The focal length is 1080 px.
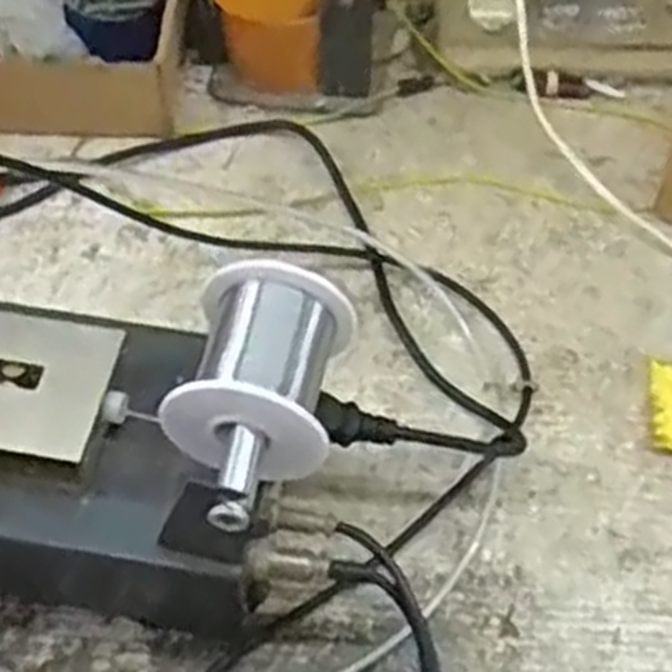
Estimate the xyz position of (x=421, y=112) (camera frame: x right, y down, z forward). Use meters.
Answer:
(0.052, -0.136, 0.660)

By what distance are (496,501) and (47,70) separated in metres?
0.35

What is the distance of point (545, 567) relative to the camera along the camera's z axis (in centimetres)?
50.0

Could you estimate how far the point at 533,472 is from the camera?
20.67 inches

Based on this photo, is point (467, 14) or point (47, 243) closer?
point (47, 243)

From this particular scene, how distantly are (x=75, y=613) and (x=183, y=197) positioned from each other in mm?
248

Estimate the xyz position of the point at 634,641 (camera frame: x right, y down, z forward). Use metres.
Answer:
(0.132, 0.135, 0.481)

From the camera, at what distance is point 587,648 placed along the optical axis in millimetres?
479

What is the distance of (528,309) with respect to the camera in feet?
1.91

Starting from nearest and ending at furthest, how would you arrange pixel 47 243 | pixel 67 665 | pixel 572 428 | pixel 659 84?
pixel 67 665
pixel 572 428
pixel 47 243
pixel 659 84

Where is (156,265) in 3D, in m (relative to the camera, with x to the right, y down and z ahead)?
(-0.099, -0.039, 0.596)

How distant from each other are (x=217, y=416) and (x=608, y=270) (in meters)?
0.28

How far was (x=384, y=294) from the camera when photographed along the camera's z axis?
587 millimetres

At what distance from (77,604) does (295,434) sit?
0.497ft

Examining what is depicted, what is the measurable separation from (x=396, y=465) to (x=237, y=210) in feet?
0.61

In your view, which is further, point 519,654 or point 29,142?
point 29,142

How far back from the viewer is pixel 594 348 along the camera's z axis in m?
0.57

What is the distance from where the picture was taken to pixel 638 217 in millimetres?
614

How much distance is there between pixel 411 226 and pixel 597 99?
0.16m

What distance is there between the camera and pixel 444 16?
0.69 meters

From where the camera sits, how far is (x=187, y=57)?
2.238ft

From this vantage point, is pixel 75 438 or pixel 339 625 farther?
pixel 339 625

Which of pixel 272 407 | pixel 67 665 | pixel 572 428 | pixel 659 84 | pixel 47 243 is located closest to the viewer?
pixel 272 407
